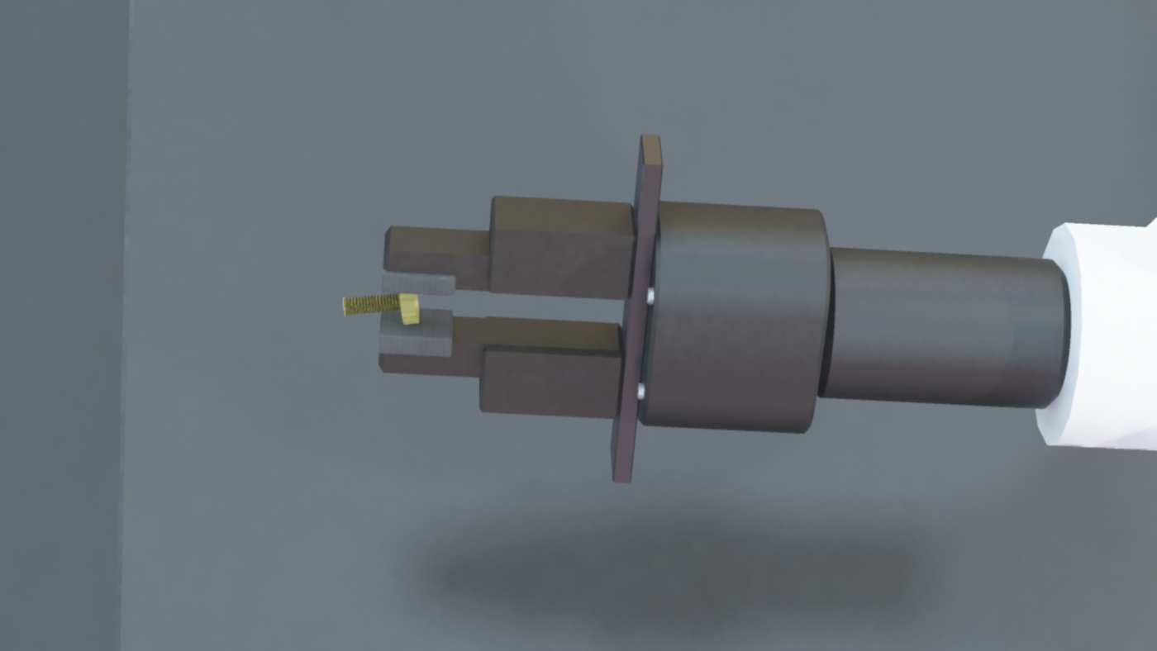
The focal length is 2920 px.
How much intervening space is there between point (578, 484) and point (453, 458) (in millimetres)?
47

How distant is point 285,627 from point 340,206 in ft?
0.532

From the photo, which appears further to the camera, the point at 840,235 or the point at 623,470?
the point at 840,235

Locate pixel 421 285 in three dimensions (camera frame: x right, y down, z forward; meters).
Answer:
(-0.048, -0.012, 0.890)

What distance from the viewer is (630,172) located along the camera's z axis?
1103 mm

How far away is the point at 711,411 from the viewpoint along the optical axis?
898mm

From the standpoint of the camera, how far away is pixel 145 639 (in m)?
1.042

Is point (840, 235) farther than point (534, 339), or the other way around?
point (840, 235)

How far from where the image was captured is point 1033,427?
3.517 ft

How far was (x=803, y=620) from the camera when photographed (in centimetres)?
104.7

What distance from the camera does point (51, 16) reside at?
1.952 meters

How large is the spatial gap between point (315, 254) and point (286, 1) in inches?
4.12

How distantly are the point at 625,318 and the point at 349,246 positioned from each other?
20.9cm

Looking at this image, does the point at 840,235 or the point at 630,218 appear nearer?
the point at 630,218

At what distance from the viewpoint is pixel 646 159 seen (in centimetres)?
87.3

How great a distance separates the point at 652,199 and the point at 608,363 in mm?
58

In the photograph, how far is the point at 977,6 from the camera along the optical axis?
1.127m

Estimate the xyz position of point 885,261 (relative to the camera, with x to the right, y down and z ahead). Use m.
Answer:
(0.095, -0.020, 0.899)

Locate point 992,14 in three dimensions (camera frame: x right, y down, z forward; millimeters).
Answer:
(160, -120, 1126)

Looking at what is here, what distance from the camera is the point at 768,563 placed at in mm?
1054
